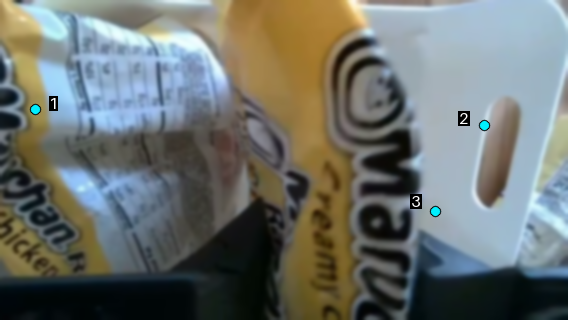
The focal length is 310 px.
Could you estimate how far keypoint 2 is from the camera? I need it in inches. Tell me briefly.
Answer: About 5.8 inches from the camera.
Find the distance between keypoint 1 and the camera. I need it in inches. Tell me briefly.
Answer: I'd estimate 2.9 inches.
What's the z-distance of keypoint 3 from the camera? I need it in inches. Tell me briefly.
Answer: The depth is 6.6 inches.
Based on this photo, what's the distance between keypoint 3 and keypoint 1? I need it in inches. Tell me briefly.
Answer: About 6.8 inches apart.
